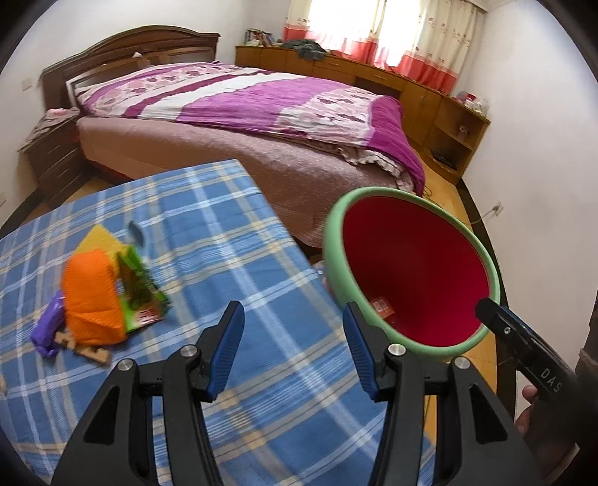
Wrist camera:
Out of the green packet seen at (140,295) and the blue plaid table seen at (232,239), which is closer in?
the green packet
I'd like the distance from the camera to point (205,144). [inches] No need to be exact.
about 26 inches
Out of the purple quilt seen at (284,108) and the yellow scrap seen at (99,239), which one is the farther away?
the purple quilt
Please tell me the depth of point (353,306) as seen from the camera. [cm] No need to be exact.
about 11 centimeters
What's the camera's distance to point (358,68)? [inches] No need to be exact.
about 82 inches
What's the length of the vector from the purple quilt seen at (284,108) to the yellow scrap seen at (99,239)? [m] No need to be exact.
about 0.67 meters
